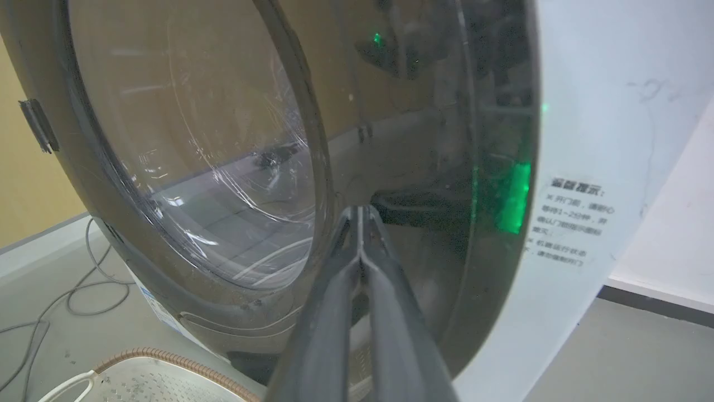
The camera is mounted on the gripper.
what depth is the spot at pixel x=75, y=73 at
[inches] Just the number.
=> 10.1
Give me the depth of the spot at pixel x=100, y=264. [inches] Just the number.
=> 29.8
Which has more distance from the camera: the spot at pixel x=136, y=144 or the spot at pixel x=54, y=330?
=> spot at pixel x=54, y=330
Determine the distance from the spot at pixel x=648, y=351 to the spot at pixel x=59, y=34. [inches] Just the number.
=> 41.3
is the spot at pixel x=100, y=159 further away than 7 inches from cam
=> yep
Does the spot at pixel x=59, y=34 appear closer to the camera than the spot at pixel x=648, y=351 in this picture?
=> yep
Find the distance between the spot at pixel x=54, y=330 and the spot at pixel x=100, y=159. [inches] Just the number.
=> 23.1
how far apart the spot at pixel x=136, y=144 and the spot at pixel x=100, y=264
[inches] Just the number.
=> 27.7
